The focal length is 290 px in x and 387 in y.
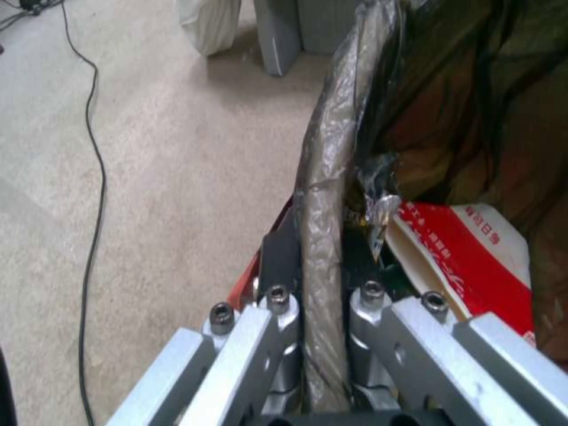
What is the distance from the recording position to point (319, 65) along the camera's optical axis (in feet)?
2.059

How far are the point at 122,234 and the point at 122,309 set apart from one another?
4.32 inches

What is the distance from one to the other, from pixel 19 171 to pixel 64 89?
22.6 centimetres

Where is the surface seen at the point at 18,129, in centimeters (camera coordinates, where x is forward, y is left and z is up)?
(67.5, 63.0, 15.7)

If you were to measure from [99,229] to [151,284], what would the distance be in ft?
0.484

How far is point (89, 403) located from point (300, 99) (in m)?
0.508

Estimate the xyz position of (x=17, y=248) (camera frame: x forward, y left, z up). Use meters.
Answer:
(0.495, 0.464, -0.041)

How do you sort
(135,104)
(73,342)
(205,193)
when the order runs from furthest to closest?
(135,104) → (205,193) → (73,342)

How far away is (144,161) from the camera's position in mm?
560

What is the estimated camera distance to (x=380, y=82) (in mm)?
130

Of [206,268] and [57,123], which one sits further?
[57,123]

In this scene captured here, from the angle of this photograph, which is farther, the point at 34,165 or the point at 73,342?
the point at 34,165

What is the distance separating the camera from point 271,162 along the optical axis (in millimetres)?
523

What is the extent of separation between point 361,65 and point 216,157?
454mm

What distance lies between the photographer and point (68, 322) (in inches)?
16.35

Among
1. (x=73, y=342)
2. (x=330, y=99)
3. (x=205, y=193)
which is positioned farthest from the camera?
(x=205, y=193)

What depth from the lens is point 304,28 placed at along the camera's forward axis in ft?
2.032

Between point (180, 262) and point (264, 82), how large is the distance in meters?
0.353

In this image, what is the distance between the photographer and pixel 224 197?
494mm

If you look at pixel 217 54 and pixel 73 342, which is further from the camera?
pixel 217 54

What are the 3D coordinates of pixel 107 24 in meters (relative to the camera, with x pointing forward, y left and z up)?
(0.908, 0.561, 0.464)

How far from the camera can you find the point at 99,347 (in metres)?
0.391

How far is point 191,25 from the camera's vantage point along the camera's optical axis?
1.950 ft
